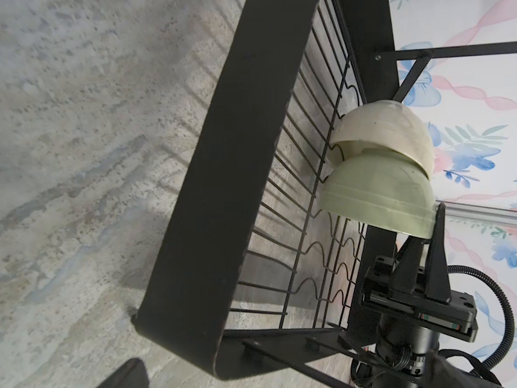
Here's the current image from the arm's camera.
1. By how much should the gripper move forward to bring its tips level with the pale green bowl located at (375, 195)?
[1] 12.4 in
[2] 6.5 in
[2] 6.5 in
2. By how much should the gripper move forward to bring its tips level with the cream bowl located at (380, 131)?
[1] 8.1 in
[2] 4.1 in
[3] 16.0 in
[1] 8.1 in
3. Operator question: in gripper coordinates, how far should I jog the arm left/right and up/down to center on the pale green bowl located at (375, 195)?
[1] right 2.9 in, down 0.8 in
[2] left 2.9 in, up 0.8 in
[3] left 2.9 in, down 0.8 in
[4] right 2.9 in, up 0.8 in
[1] right 2.9 in, down 0.8 in
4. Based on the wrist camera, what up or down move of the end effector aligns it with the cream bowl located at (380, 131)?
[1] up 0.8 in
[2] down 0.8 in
[1] up 0.8 in
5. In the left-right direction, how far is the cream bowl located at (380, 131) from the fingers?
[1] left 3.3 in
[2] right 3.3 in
[2] right 3.3 in
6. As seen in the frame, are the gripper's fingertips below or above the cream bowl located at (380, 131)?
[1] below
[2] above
[1] below
